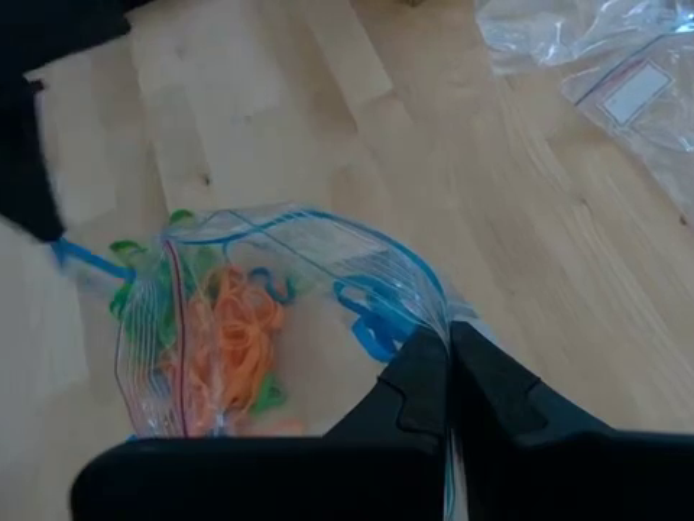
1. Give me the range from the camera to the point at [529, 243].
32.2 centimetres.
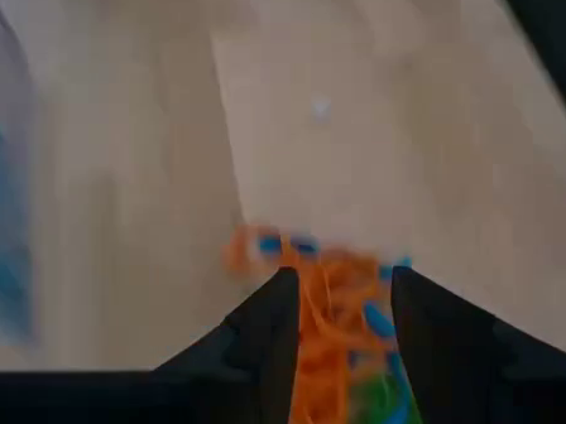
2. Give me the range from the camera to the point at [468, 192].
27.2 centimetres.
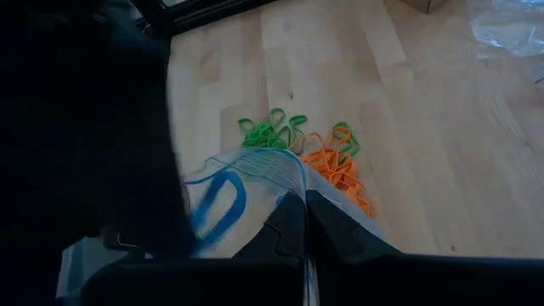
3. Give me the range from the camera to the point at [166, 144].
10.7 centimetres.
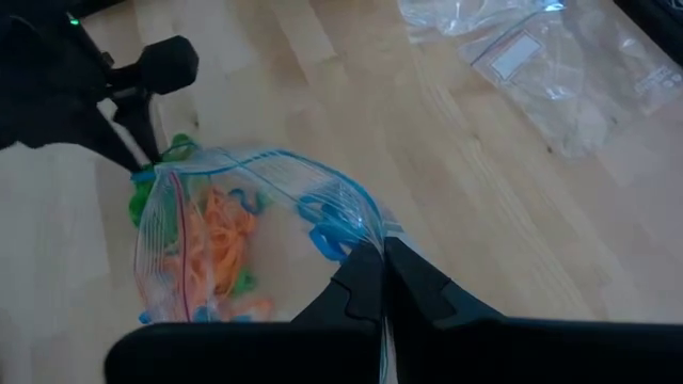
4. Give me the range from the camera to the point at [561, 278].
28.7 centimetres.
